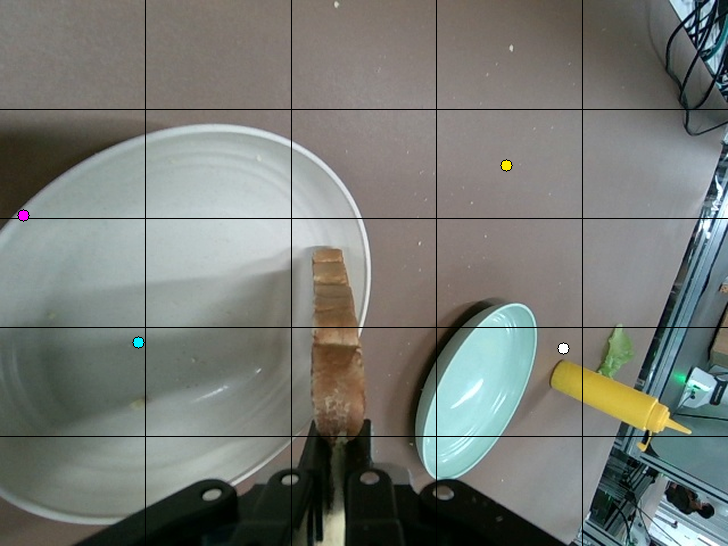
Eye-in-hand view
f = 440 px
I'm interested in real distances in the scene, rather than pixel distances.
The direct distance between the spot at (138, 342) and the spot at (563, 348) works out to 64.2 centimeters.
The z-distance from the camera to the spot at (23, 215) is 15.4 centimeters.
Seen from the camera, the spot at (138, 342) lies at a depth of 21.1 centimeters.
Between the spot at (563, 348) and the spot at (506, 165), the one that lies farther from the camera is the spot at (563, 348).
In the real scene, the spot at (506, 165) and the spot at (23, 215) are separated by 36.9 centimeters, point to point.
